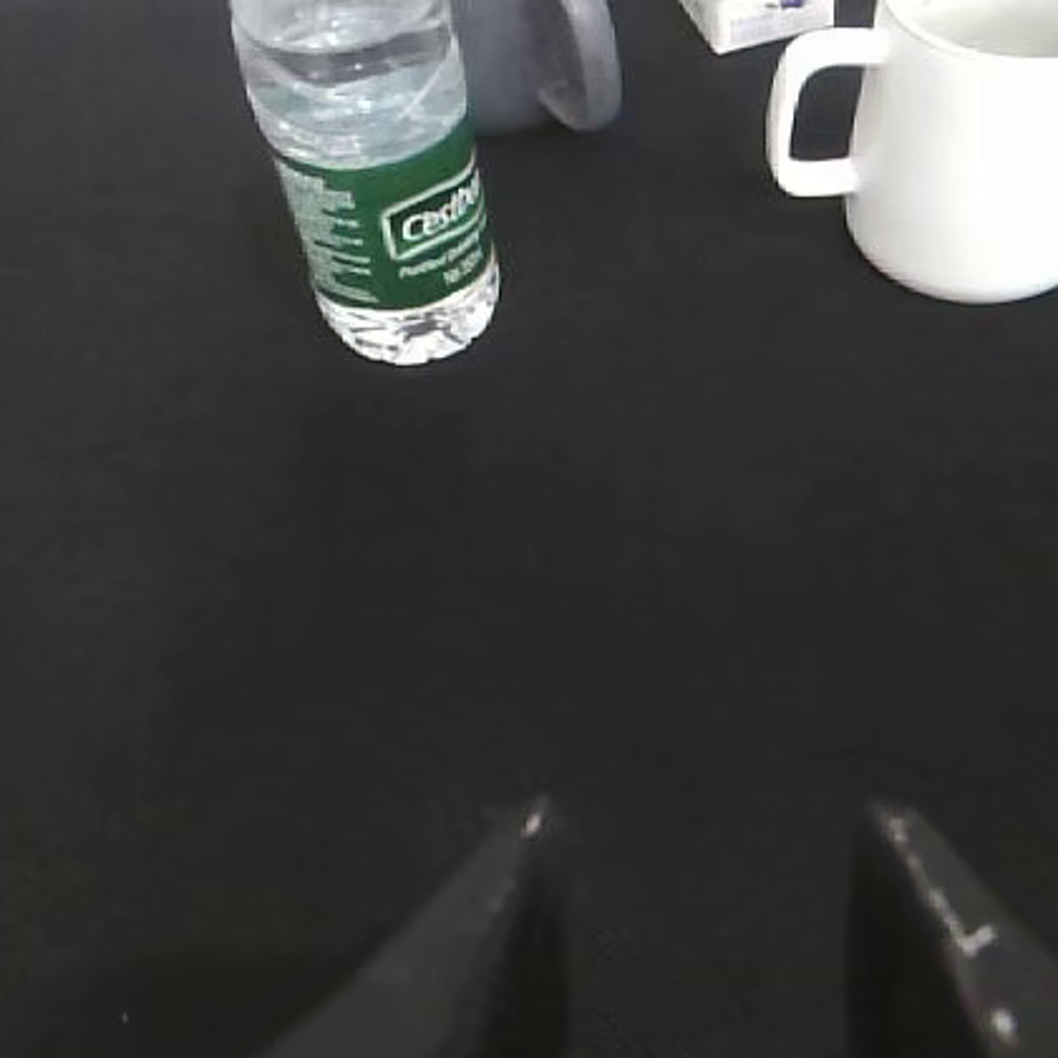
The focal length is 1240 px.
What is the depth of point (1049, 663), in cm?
32.6
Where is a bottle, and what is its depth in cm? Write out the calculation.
Location: (356, 81)
Edges: (286, 191), (472, 147)
Size in the image = √((472 - 286)² + (191 - 147)²) = 191 px
Real size ≈ 5.4 cm
Distance = focal length × real size / size in the image = 1240 × 5.4 / 191 = 35.1 cm
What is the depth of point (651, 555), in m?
0.35
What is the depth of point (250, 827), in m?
0.30
